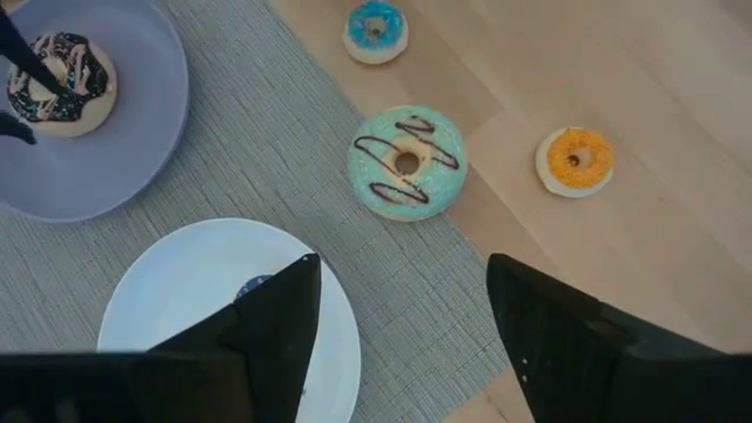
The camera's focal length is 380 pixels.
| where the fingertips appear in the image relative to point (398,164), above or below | below |
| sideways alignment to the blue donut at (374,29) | left: 1.2cm |
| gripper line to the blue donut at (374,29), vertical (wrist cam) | up: 8.4cm |
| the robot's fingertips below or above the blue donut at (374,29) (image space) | below |
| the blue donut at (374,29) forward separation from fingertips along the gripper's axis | 22.4cm |
